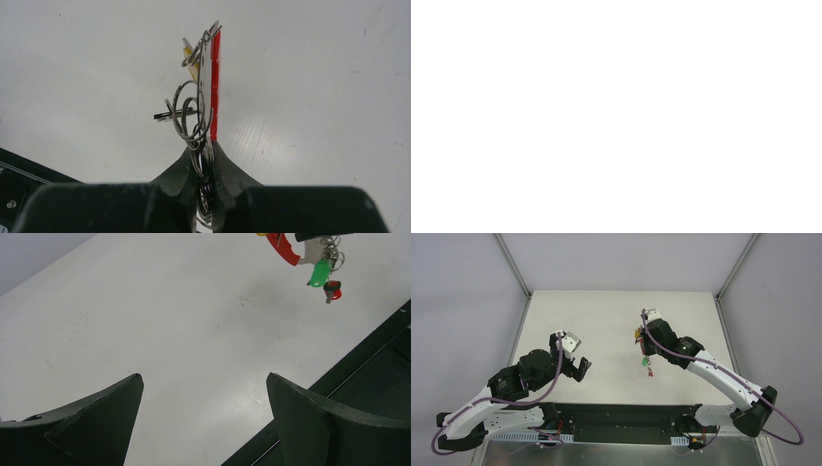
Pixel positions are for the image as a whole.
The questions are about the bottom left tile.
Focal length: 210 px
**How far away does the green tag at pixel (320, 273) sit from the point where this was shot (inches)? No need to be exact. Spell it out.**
eleven inches

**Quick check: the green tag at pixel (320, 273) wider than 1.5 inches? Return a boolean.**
false

